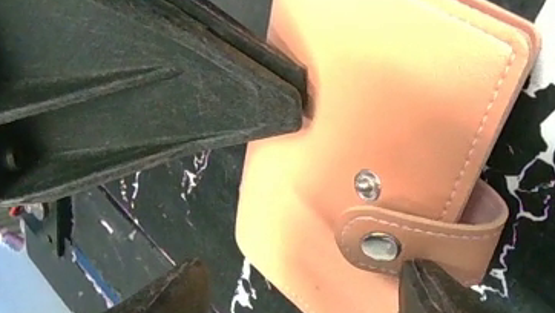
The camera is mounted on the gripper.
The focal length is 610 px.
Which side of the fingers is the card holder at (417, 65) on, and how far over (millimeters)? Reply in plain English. With respect to the gripper tips, the lateral displacement of the card holder at (417, 65) is 27 millimeters to the right.
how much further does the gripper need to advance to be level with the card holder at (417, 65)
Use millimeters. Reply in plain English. Along the tool axis, the card holder at (417, 65) sits beyond the tool tip by 29 millimeters.
